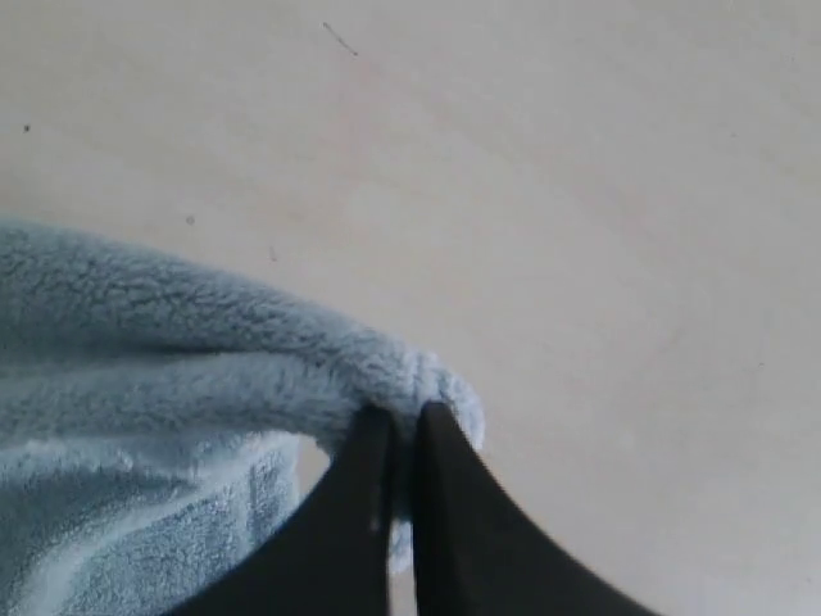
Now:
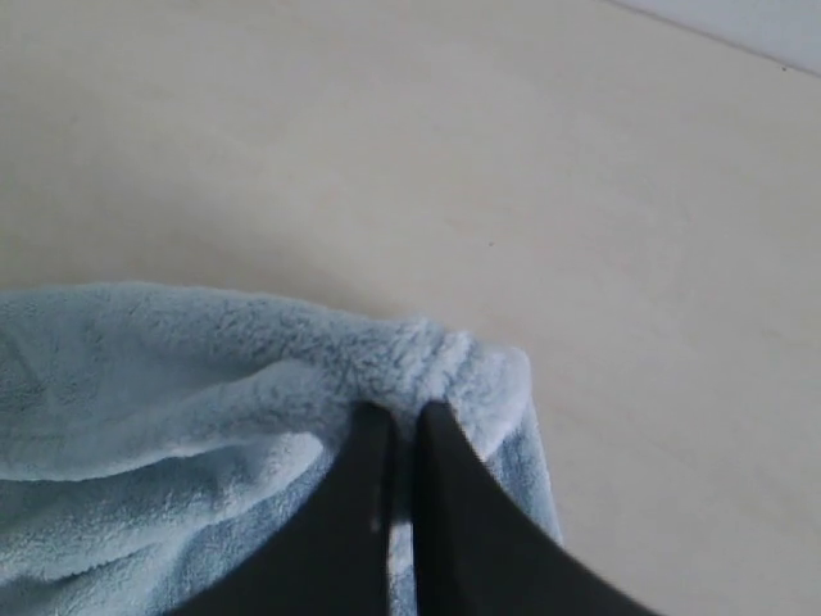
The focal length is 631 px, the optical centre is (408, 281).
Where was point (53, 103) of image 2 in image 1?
out of view
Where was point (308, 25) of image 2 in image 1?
out of view
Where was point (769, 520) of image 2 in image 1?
[605, 224]
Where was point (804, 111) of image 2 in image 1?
out of view
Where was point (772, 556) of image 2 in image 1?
[606, 254]
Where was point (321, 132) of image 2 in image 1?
out of view
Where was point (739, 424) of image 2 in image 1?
[589, 142]
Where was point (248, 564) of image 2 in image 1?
on the gripper
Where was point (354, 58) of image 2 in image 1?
out of view
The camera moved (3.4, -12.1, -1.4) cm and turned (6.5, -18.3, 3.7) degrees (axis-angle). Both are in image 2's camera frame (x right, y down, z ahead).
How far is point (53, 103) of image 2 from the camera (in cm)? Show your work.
Same point in image 1: out of view, so can't triangulate
Depth ≈ 38.2 cm
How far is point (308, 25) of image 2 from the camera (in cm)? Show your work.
Same point in image 1: out of view, so can't triangulate
Depth ≈ 39.1 cm
